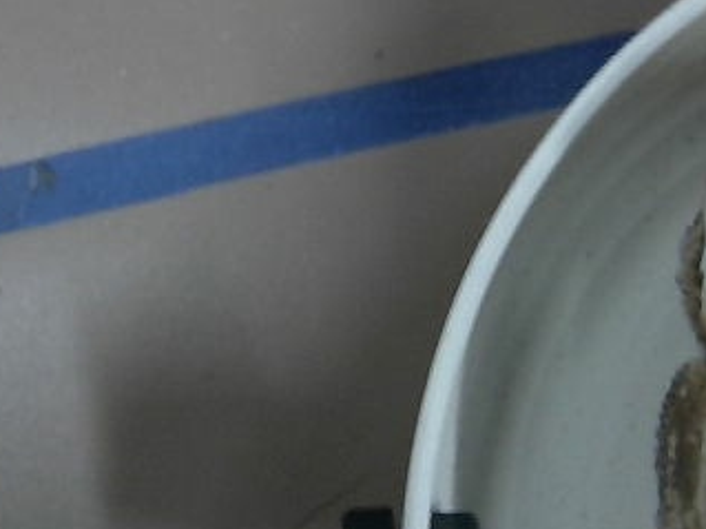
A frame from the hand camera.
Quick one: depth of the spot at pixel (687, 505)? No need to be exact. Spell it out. One hundred sixty-three millimetres
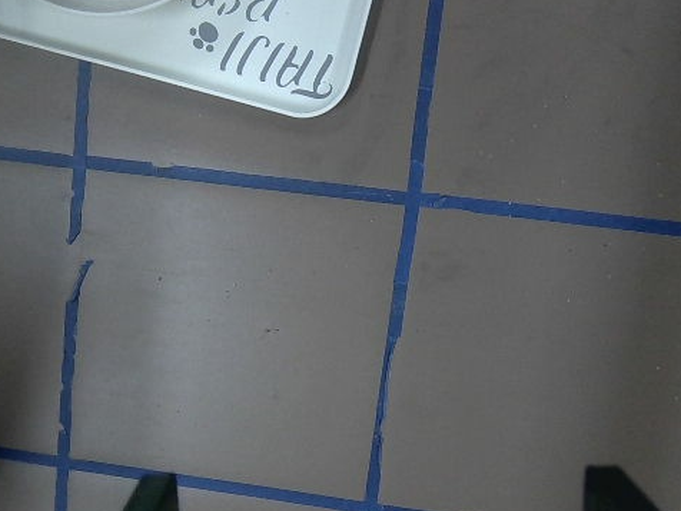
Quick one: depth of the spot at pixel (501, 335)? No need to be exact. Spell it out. Four hundred eighty-two millimetres
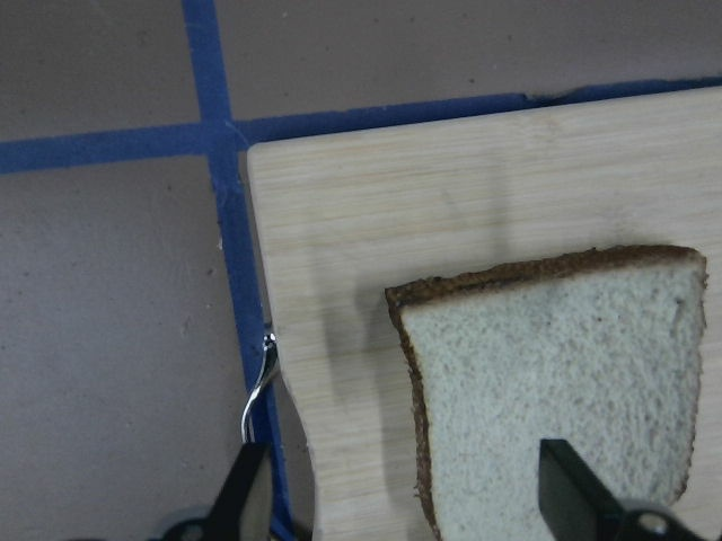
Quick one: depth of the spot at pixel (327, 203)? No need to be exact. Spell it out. One hundred sixty-nine millimetres
